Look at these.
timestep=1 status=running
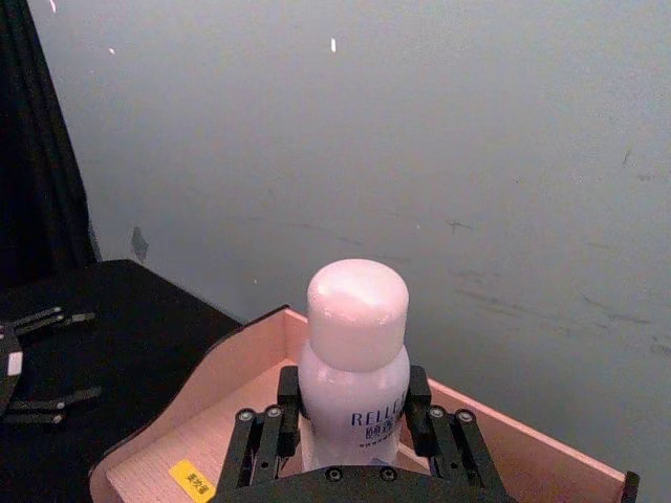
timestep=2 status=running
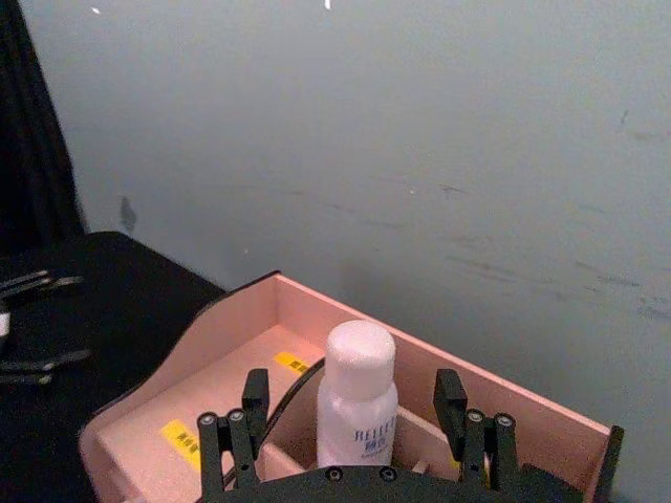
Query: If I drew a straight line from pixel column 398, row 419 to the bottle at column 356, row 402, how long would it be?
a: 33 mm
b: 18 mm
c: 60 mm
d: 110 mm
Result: c: 60 mm
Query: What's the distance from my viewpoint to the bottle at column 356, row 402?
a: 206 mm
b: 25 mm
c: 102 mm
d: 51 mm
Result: a: 206 mm
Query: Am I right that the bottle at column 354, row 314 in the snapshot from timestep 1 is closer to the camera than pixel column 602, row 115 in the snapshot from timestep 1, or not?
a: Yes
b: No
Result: a: Yes
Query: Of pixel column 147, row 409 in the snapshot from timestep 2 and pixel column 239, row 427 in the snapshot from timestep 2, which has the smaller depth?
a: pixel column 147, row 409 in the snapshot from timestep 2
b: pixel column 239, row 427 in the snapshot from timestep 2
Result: b: pixel column 239, row 427 in the snapshot from timestep 2
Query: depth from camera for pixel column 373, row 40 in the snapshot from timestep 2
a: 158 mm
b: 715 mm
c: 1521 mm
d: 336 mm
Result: d: 336 mm
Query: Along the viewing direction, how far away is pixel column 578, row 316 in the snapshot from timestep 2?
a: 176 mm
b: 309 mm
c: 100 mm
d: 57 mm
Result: b: 309 mm
